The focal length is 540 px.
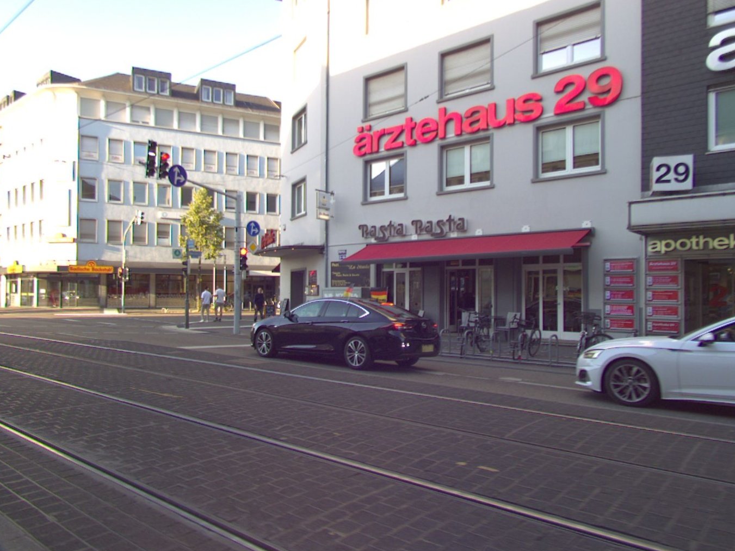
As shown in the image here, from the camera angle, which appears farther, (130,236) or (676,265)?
(130,236)

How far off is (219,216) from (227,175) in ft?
19.9

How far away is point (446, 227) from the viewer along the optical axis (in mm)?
18294

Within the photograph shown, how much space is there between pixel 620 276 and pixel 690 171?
3129 millimetres

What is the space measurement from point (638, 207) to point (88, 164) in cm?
3930

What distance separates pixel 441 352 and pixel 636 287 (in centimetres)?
670

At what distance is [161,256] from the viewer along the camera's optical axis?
42.6 meters

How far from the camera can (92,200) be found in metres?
40.5

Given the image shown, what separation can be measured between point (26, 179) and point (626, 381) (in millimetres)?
47473

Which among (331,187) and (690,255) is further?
(331,187)

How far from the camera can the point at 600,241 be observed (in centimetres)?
1526

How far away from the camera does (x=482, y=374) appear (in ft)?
36.1

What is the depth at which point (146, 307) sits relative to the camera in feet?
138

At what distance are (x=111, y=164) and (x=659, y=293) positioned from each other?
3915 cm

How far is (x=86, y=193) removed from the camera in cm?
4291

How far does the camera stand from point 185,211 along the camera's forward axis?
4352 centimetres

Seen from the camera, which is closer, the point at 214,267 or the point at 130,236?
the point at 130,236

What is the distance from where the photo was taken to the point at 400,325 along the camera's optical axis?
10453 mm

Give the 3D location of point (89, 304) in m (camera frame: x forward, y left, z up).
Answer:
(46.78, 24.53, -2.53)

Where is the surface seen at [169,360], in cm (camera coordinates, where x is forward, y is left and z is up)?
(1103, 409, -172)

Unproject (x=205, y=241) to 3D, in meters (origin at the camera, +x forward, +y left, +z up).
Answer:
(39.23, 11.86, 2.43)

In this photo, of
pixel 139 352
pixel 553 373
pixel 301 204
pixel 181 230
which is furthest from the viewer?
pixel 181 230

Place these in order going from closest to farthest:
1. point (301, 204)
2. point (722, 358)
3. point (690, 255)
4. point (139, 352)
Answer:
point (722, 358) → point (139, 352) → point (690, 255) → point (301, 204)
